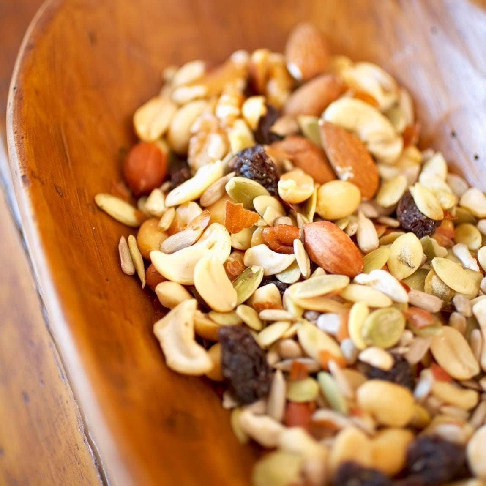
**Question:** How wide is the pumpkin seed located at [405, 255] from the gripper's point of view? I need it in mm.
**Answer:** It measures about 8 mm.

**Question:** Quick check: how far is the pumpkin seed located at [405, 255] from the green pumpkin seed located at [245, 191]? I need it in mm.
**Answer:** Somewhere around 40 mm.

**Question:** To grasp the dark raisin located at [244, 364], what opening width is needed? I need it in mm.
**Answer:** Looks like 9 mm.

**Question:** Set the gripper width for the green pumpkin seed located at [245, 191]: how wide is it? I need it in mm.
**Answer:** Something like 6 mm.

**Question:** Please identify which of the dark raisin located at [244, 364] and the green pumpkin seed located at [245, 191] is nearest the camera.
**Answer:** Looks like the dark raisin.

